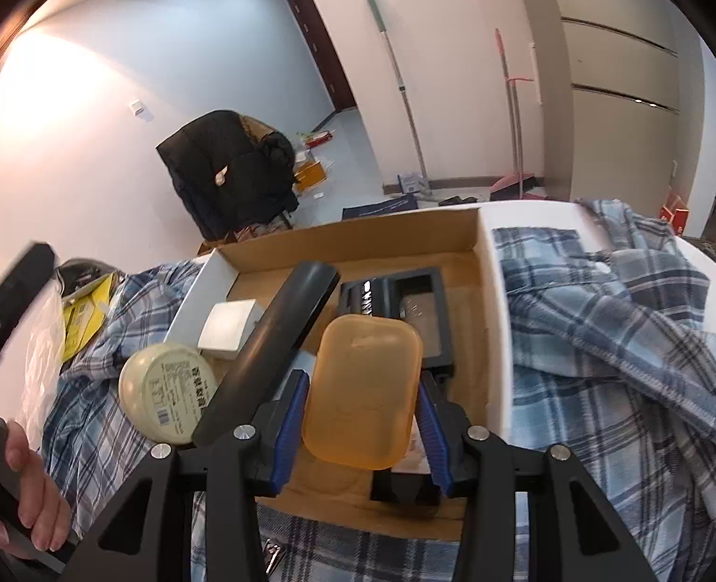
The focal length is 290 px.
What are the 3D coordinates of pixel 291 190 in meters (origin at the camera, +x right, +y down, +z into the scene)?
(-0.353, -0.542, 1.464)

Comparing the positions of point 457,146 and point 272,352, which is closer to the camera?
point 272,352

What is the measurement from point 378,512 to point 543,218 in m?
0.259

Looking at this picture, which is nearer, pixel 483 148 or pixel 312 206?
pixel 483 148

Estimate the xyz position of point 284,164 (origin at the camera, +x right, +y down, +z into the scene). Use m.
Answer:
(-0.345, -0.603, 1.254)

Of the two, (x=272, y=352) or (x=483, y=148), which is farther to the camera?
(x=483, y=148)

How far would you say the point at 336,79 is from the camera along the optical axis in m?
3.295

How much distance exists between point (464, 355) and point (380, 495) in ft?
0.299

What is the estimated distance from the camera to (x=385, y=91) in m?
1.191

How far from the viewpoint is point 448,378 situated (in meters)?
0.142

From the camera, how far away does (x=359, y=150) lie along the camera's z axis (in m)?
2.356

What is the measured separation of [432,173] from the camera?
1499 millimetres

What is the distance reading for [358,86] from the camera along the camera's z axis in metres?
1.207

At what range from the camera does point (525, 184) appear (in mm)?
1223

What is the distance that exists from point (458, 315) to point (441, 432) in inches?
4.27

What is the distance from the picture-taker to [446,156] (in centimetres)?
138.8

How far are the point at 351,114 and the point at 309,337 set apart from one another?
4.043 metres
